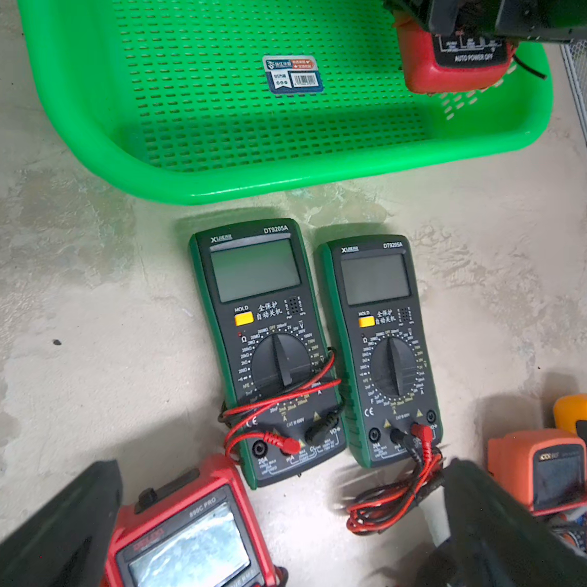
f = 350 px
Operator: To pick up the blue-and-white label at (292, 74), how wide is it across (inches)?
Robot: Around 1.4 in.
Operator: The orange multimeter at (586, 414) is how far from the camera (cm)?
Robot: Around 31.6 cm.
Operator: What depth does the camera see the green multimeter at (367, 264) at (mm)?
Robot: Around 283 mm.
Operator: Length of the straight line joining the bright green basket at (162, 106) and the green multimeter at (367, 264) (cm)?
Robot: Around 19.9 cm.
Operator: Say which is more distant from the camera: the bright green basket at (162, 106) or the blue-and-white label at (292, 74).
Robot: The blue-and-white label.
